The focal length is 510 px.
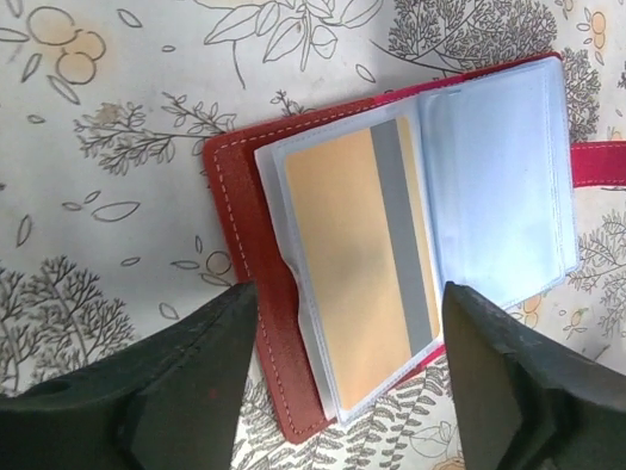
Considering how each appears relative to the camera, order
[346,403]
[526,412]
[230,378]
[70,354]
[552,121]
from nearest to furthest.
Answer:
[526,412]
[230,378]
[70,354]
[346,403]
[552,121]

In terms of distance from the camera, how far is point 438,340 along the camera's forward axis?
196 mm

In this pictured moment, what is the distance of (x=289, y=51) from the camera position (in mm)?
153

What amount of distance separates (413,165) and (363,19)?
1.97 inches

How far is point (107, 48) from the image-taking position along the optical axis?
0.130m

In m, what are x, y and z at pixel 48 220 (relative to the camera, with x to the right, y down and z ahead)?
(-0.064, -0.004, 0.130)

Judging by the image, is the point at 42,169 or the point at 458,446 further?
the point at 458,446

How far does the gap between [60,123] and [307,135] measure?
0.206 ft

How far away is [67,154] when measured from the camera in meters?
0.130

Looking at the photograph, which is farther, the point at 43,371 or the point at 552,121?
the point at 552,121

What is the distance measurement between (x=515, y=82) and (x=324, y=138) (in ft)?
0.281

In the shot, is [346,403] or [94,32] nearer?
[94,32]

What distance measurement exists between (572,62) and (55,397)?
9.19 inches

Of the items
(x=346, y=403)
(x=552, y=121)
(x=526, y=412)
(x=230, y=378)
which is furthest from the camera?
(x=552, y=121)

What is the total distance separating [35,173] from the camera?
0.418 feet

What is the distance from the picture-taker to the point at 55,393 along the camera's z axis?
7.3 cm

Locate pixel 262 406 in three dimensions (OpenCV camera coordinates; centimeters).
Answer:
(-1.6, 5.6, 17.1)

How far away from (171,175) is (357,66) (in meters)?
0.069

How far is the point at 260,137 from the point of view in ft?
0.490

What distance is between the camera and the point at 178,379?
0.277ft

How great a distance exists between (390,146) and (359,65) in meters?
0.028

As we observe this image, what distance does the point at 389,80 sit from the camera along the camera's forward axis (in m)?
0.172

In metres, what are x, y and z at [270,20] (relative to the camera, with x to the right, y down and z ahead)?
(-0.012, -0.061, 0.148)
